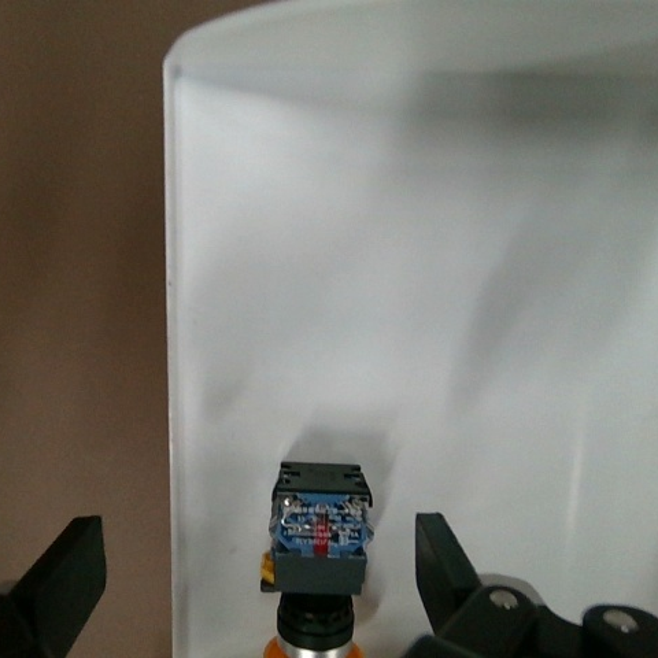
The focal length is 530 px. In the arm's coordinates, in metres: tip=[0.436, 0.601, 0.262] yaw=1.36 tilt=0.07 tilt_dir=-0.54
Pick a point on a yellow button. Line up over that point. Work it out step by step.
Yellow button: pixel (321, 528)
Where the gripper would land: (271, 446)
Gap right in the picture ≈ 0.020 m
Gap up in the picture ≈ -0.015 m
Picture right, in the arm's axes = (cos(yaw), sin(yaw)) = (cos(1.36), sin(1.36)) = (0.209, 0.978)
Picture up, in the arm's axes = (-sin(yaw), cos(yaw)) = (-0.978, 0.209)
Move = gap right · picture right + gap up · picture up = 0.020 · (0.209, 0.978) + (-0.015) · (-0.978, 0.209) = (0.019, 0.016) m
Target = tip + move = (0.436, 0.601) + (0.019, 0.016) = (0.455, 0.617) m
Distance to move = √(0.019² + 0.016²) = 0.025 m
Lined up to begin with (within 0.02 m)? 0.025 ≥ 0.02, so no
